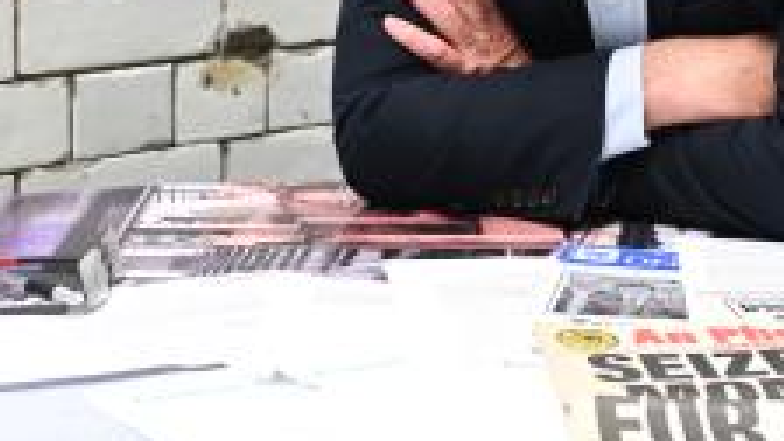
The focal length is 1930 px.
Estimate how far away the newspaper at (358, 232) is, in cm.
160.9
